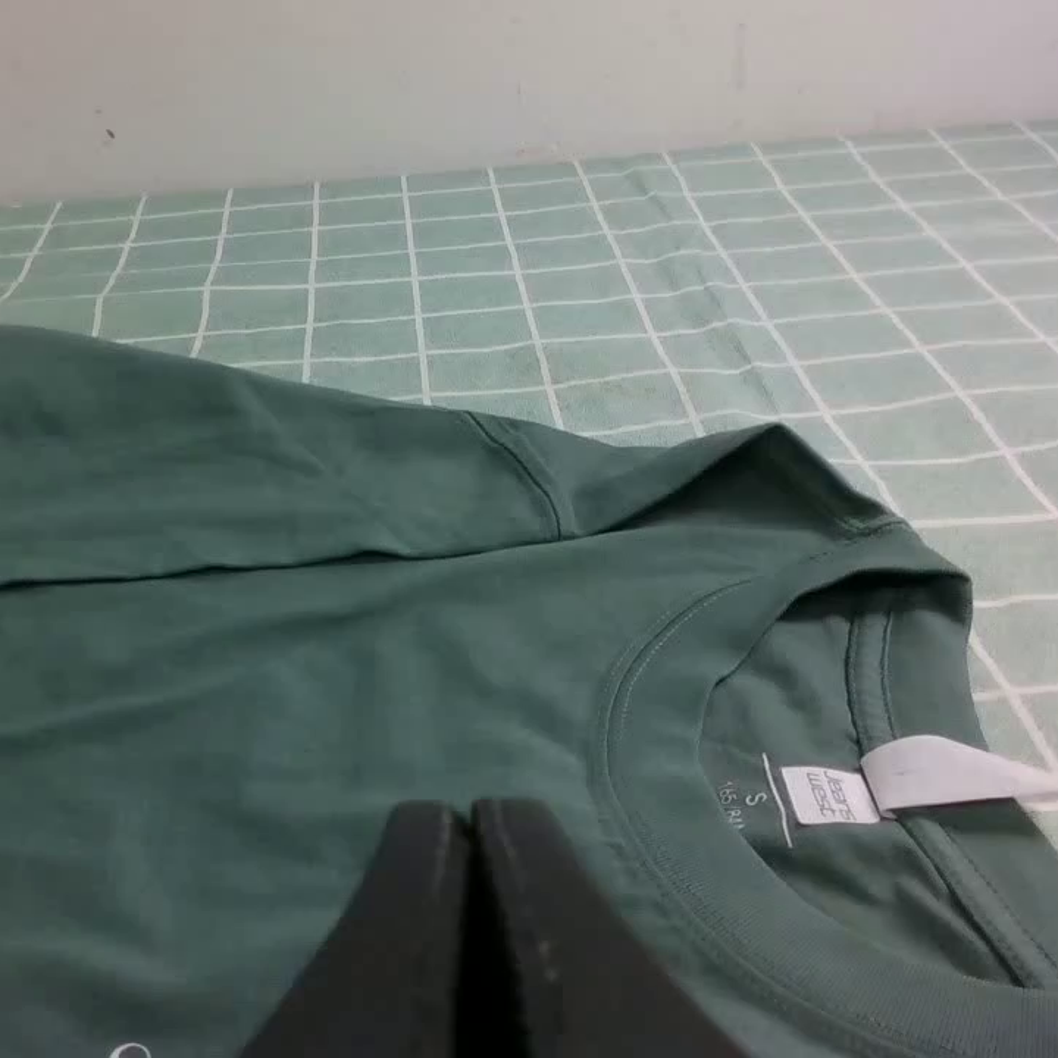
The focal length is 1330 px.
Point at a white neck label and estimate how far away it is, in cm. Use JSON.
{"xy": [830, 795], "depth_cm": 31.8}
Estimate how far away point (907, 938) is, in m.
0.28
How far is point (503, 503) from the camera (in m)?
0.44
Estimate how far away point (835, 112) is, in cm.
73.2
